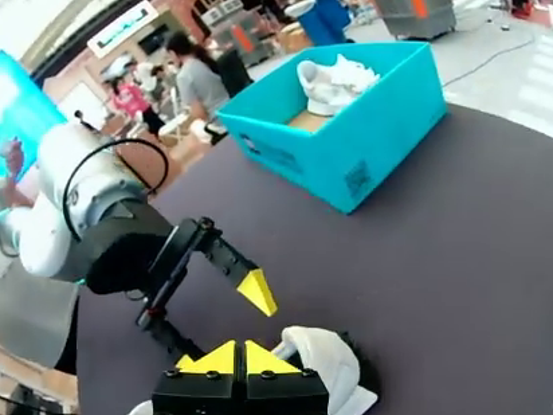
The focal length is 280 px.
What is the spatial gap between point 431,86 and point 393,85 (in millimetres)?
110

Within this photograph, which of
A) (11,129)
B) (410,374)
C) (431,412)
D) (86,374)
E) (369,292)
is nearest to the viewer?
(431,412)

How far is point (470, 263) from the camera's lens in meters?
0.26

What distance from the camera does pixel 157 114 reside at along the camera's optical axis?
4033 millimetres

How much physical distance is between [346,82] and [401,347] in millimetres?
451

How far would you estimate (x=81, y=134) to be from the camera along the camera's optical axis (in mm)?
315

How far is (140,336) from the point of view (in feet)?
1.44

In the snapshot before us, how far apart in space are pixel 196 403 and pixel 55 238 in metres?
0.33

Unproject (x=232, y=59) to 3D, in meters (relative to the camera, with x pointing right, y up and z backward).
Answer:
(-0.265, 1.016, -1.733)

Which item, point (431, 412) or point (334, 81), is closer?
point (431, 412)

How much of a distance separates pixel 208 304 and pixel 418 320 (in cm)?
30.6

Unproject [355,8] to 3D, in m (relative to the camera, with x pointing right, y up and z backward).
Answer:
(1.548, 3.672, -4.135)

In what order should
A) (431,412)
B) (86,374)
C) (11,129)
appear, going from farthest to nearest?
1. (11,129)
2. (86,374)
3. (431,412)

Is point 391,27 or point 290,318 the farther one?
point 391,27

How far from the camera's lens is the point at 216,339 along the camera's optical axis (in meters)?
0.36

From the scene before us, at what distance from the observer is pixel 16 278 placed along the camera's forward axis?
52.7 centimetres

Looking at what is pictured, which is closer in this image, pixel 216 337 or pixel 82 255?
pixel 82 255

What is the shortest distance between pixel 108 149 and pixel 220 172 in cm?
42.2

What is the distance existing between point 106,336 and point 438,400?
0.62 meters

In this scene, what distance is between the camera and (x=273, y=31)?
4909 millimetres

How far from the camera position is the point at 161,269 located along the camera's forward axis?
24.8cm

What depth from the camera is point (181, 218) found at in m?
0.66

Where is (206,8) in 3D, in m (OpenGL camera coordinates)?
(-1.359, 4.448, -4.992)
